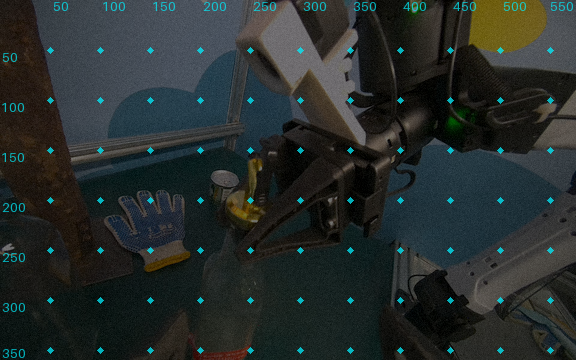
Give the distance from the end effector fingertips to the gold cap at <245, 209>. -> 2.3 in
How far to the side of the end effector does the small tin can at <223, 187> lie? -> left: 5.9 in
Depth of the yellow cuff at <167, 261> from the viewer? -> 14.1 in
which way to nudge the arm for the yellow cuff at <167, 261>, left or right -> left
